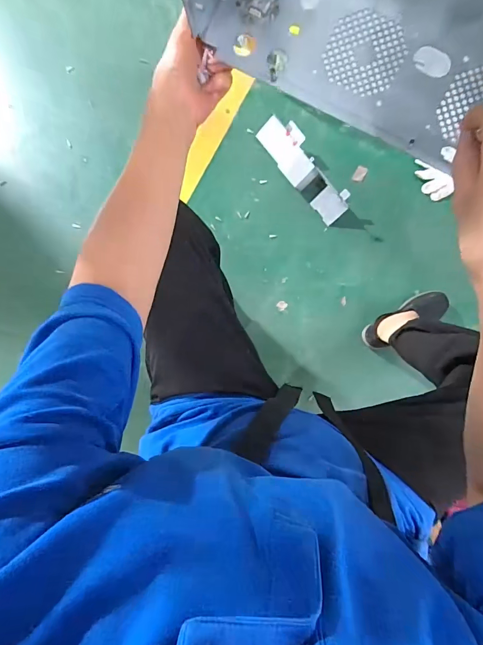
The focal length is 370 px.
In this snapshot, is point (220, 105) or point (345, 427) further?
point (220, 105)

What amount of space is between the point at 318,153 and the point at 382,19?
2.288ft

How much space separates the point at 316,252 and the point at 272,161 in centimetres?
28.2

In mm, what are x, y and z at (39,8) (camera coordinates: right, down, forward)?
(-571, -886, 1121)

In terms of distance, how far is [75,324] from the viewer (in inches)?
11.05

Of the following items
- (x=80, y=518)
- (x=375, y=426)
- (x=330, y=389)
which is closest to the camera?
(x=80, y=518)

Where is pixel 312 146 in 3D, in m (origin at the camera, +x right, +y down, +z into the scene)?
(0.197, -0.481, 1.050)

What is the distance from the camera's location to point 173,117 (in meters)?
0.375

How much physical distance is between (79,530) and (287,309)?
85.4 centimetres

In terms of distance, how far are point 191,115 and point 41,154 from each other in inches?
36.22

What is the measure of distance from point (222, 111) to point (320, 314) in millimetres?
655

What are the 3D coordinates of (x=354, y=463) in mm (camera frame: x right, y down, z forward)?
(126, 156, 397)

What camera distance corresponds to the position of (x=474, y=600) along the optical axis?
230 mm

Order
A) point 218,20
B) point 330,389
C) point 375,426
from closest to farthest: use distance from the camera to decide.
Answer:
point 218,20 → point 375,426 → point 330,389

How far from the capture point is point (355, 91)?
0.385 m

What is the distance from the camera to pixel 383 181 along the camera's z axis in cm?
105.4

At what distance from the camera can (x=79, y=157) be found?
110.0 cm

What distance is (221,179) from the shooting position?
1.090 meters

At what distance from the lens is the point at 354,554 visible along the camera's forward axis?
0.769 feet

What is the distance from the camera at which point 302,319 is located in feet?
3.297

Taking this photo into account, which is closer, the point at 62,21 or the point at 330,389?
the point at 330,389

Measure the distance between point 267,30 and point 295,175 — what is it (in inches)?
25.73

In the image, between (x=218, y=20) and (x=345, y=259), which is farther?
(x=345, y=259)
